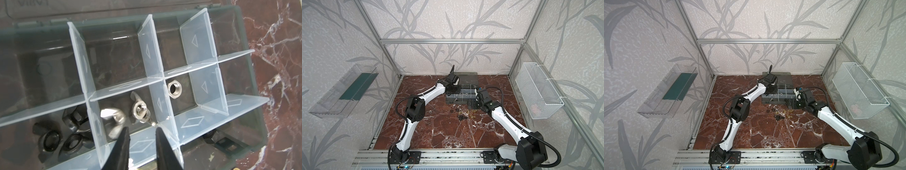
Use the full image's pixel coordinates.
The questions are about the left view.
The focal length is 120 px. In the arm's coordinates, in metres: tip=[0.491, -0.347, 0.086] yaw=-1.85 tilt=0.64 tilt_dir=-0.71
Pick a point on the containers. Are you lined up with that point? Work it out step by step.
Containers: pixel (202, 37)
Going straight down, the gripper lands at: (128, 114)
Gap right in the image ≈ 0.088 m
Gap up in the image ≈ 0.094 m
Image right, in the arm's axes = (cos(yaw), sin(yaw)) = (cos(-1.85), sin(-1.85)) = (-0.276, -0.961)
Image up, in the arm's axes = (-sin(yaw), cos(yaw)) = (0.961, -0.276)
Move = gap right × image right + gap up × image up = 0.088 × (-0.276, -0.961) + 0.094 × (0.961, -0.276) = (0.066, -0.111) m
Target = tip + move = (0.491, -0.347) + (0.066, -0.111) = (0.557, -0.458) m
Distance to move = √(0.066² + (-0.111)²) = 0.129 m
Lined up (within 0.02 m)? 0.129 ≥ 0.02, so no
